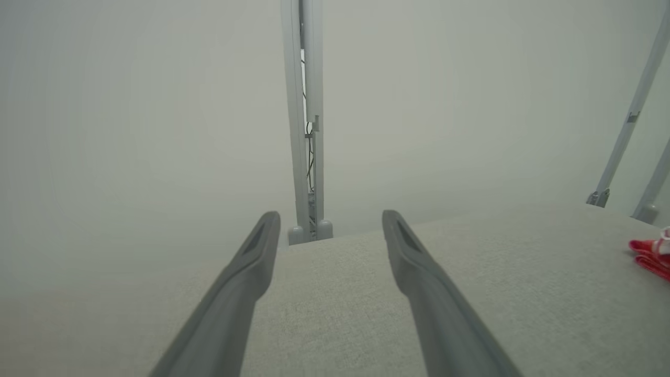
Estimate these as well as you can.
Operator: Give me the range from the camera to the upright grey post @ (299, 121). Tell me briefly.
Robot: 53cm.
